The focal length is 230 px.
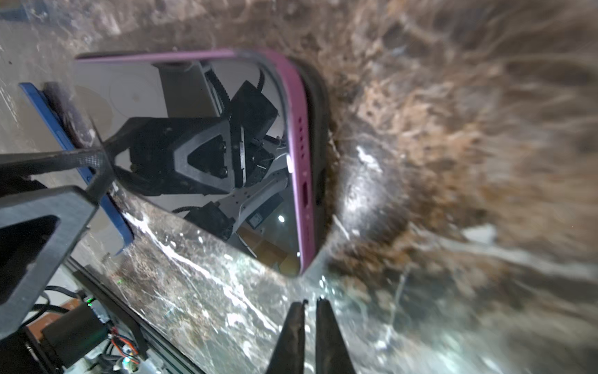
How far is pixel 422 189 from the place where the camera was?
0.215 feet

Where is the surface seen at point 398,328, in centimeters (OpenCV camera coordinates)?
(3.9, 5.1, 8.9)

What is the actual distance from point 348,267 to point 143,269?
0.225m

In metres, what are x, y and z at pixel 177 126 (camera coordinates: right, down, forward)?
(-0.048, -0.023, 0.095)

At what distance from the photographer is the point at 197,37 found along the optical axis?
91mm

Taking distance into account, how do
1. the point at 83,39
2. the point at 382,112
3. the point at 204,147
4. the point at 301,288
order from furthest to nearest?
the point at 83,39
the point at 301,288
the point at 204,147
the point at 382,112

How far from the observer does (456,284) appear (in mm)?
70

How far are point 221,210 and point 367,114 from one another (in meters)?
0.070

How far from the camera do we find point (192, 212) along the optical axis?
118 millimetres

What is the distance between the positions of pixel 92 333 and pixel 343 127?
463 millimetres

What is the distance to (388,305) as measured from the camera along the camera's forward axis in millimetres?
87

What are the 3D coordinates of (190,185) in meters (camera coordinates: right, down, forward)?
(-0.049, -0.001, 0.108)

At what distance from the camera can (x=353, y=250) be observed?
0.087m

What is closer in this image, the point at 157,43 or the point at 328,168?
the point at 328,168

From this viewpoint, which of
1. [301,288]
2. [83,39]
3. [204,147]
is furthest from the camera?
[83,39]

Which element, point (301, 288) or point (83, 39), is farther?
point (83, 39)

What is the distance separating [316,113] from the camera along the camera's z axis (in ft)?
0.232

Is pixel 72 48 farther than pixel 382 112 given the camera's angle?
Yes

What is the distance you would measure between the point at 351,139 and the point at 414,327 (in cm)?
6.9

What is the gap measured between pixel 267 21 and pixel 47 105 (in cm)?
23.3

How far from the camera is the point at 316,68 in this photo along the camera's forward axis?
7.0 centimetres

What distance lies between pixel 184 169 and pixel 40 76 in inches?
7.66

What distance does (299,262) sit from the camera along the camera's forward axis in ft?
0.282
